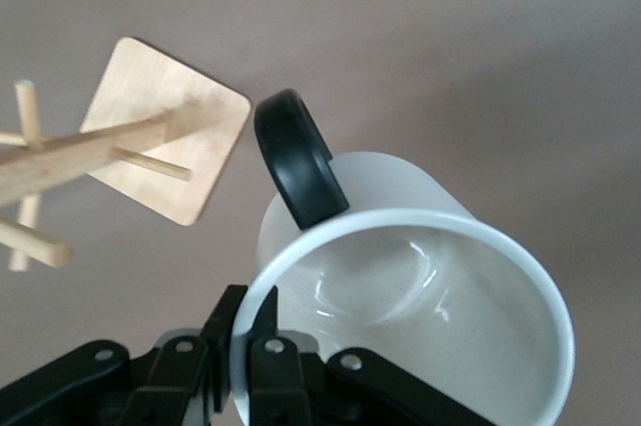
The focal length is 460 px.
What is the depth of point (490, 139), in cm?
46.9
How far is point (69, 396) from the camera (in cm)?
9.8
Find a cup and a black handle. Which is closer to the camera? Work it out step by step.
Cup: pixel (381, 265), depth ≈ 20.2 cm
Black handle: pixel (297, 154), depth ≈ 12.3 cm
Comparison: 12.3 < 20.2
Answer: black handle
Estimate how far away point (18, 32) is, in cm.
51.1
